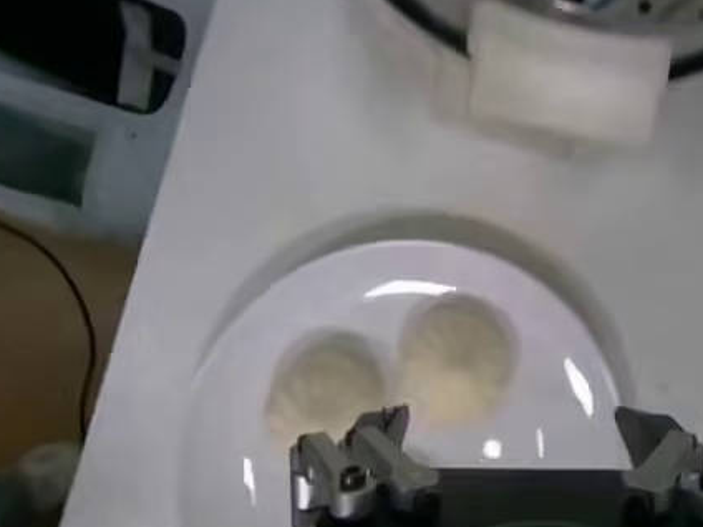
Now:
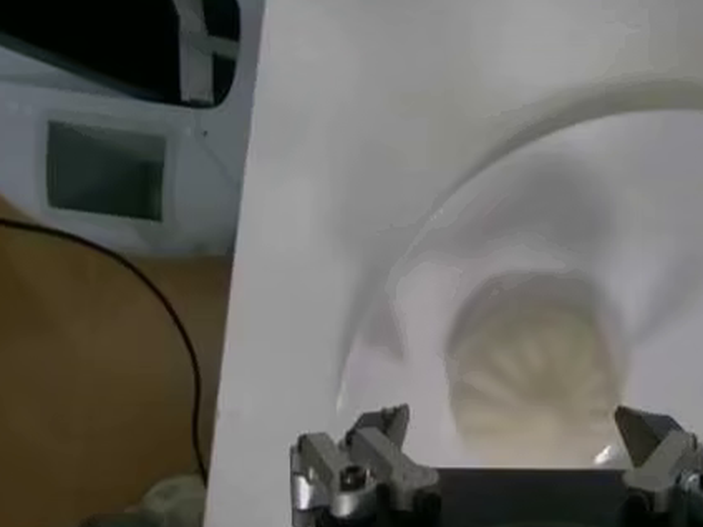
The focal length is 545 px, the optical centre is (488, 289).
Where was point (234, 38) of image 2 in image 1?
[176, 58]
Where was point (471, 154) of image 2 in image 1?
[313, 242]
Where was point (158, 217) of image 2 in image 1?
[77, 201]
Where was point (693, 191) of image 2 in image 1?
[452, 291]
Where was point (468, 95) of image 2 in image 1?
[317, 201]
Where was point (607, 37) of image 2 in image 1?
[418, 178]
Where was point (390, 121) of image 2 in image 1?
[259, 211]
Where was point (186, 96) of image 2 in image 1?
[122, 100]
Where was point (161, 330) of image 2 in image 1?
[63, 301]
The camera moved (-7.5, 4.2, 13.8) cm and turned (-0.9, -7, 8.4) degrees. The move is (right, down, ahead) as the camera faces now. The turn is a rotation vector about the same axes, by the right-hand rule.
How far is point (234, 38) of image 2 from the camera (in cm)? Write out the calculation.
Match in image 1: (176, 58)
Lens distortion: small
Corrected for the turn = (176, 58) rotated by (0.9, 7, -8.4) degrees = (229, 103)
Parallax in y = 103 − 38 = 65 px
Pixels from centre = 103 − 289 = -186 px
Depth = (focal length × move down − pixels from centre × move ahead) / parallax = (545 × 4.2 − (-186) × 13.8) / 65 = (2289 − (-2566.8)) / 65 = 4855.8 / 65 = 74.7 cm
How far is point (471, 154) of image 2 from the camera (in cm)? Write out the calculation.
Match in image 1: (313, 242)
Lens distortion: small
Corrected for the turn = (313, 242) rotated by (0.9, 7, -8.4) degrees = (378, 256)
Parallax in y = 256 − 154 = 102 px
Pixels from centre = 256 − 289 = -33 px
Depth = (focal length × move down − pixels from centre × move ahead) / parallax = (545 × 4.2 − (-33) × 13.8) / 102 = (2289 − (-455.4)) / 102 = 2744.4 / 102 = 26.9 cm
